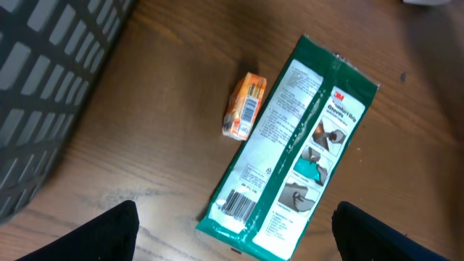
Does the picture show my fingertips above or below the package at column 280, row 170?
below

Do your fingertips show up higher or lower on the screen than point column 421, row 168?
lower

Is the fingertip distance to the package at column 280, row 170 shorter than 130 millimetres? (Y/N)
N

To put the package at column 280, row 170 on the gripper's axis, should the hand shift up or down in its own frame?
down

